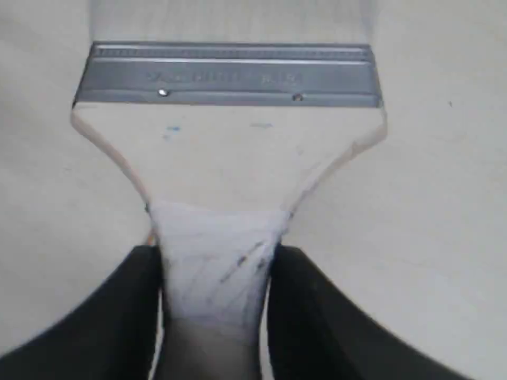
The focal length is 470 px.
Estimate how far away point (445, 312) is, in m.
0.256
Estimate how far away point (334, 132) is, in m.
0.121
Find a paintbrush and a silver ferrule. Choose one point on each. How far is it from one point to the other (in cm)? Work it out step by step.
Paintbrush: at (227, 147), depth ≈ 11.9 cm
Silver ferrule: at (227, 74), depth ≈ 12.9 cm
Offset in the image plane ≈ 2.1 cm
Depth offset = 12.9 - 11.9 = 1.0 cm
Distance = √(offset in the image plane² + depth offset²) = √(2.1² + 1.0²) = 2.3 cm
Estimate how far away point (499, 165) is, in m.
0.274
